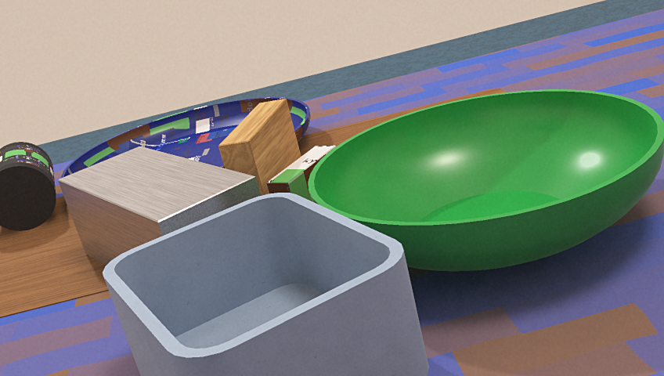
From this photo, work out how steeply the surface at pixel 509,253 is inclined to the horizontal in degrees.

55°.

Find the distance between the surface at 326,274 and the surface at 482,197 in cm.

17.1 centimetres.

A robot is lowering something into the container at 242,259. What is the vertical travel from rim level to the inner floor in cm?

6.6 centimetres.

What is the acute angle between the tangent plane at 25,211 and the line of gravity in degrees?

0°.

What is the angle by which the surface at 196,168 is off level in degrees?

0°.

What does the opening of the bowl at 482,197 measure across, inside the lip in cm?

23.3 centimetres.

